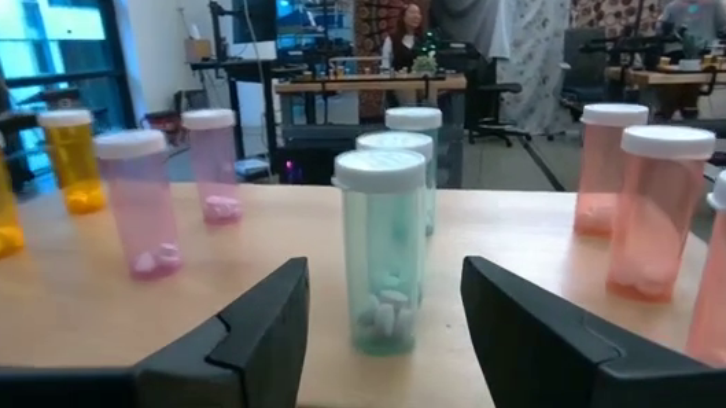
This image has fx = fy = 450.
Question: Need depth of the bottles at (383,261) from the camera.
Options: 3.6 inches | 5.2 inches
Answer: 5.2 inches

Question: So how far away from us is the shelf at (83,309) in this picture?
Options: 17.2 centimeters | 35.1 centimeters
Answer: 17.2 centimeters

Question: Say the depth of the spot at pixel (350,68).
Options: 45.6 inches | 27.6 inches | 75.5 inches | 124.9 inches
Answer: 124.9 inches

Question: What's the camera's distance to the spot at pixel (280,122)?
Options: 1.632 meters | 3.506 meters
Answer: 3.506 meters

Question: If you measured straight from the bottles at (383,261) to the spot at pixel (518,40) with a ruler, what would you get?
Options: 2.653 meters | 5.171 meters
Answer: 5.171 meters

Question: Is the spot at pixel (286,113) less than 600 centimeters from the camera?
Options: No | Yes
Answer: Yes

